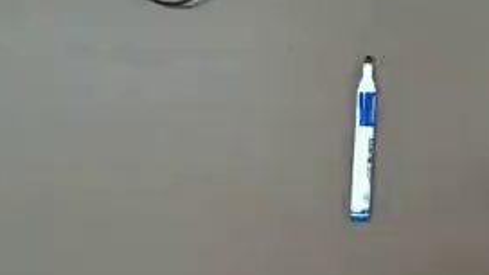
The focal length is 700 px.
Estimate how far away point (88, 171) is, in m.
0.596
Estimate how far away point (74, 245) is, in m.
0.605
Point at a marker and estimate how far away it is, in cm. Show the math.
Position in the image: (367, 90)
Endpoints: (359, 222), (369, 58)
Size in the image = sqrt((369 - 359)**2 + (222 - 58)**2) = 164 px
Physical size ~ 13.6 cm
Depth = focal length * physical size / size in the image = 700 * 13.6 / 164 = 58.0 cm
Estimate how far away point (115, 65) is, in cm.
58.5
